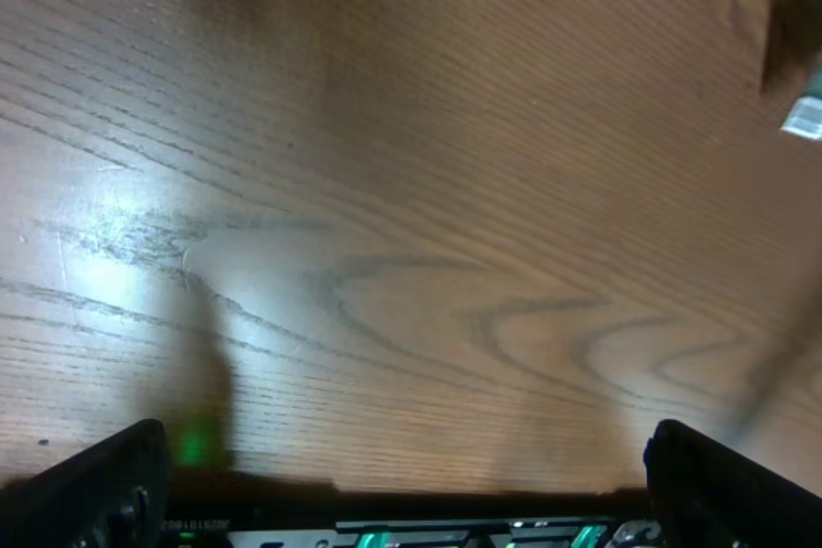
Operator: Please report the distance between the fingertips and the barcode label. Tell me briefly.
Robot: 32.4cm in a straight line.
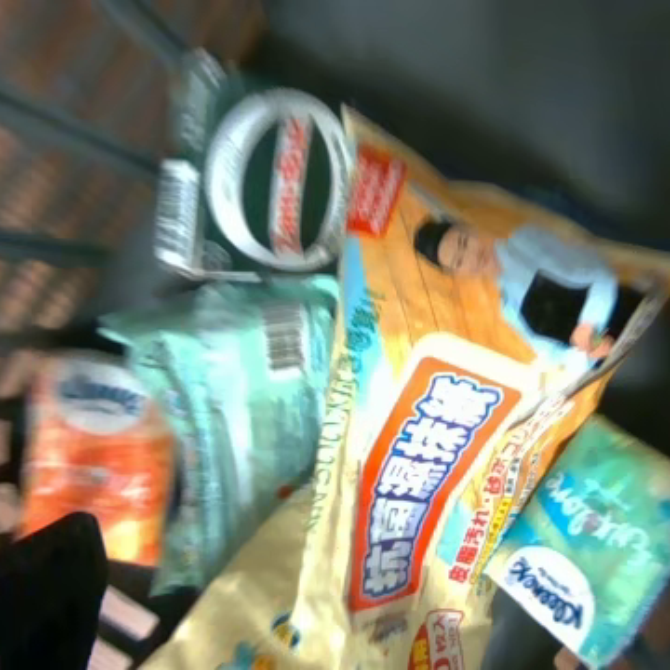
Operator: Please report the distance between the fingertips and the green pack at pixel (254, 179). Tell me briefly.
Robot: 13.0cm in a straight line.
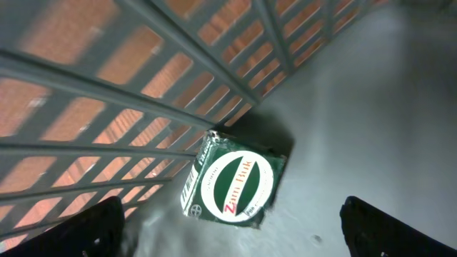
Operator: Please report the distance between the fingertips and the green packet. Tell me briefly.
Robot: 7.6cm in a straight line.
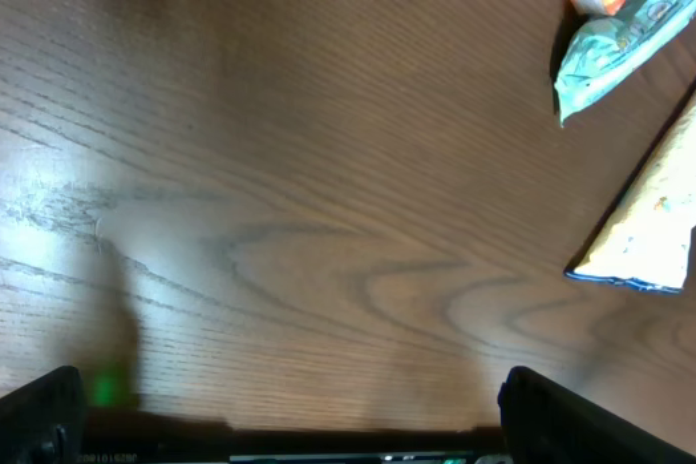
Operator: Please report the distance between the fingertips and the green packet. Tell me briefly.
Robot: 31.7cm in a straight line.
